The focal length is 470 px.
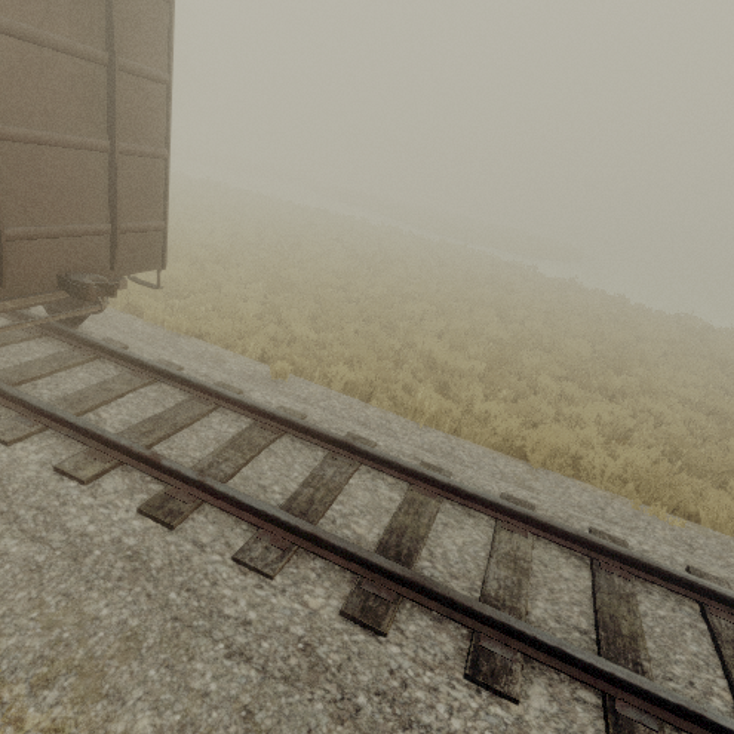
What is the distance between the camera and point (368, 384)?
8303 mm

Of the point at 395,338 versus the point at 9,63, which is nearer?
the point at 9,63

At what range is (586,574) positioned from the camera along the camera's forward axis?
4.60 metres

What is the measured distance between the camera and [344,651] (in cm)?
331

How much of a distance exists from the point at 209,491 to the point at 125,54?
197 inches

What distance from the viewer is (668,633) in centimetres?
413

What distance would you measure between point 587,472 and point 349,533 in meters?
4.82

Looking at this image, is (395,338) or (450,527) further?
(395,338)

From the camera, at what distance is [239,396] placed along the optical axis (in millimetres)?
5864

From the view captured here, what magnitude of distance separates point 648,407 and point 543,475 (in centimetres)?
516

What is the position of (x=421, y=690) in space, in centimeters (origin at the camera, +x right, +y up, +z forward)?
(38, -224, 318)

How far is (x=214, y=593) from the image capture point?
3537 millimetres

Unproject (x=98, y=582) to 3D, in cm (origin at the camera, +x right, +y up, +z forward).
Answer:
(-208, -167, 353)

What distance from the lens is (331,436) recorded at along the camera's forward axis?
549cm

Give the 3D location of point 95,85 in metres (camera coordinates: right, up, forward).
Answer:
(-2.96, 3.06, 5.26)

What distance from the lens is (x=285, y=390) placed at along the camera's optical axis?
712 centimetres

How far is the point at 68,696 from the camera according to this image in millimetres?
2796

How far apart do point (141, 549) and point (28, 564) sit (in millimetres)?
814

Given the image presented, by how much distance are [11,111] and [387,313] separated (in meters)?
8.84

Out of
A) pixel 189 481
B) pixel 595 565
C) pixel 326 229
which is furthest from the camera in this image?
pixel 326 229

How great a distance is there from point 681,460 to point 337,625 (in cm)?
766

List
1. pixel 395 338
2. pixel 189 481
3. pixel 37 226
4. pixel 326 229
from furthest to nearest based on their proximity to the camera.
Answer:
1. pixel 326 229
2. pixel 395 338
3. pixel 37 226
4. pixel 189 481

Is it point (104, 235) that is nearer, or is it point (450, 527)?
point (450, 527)
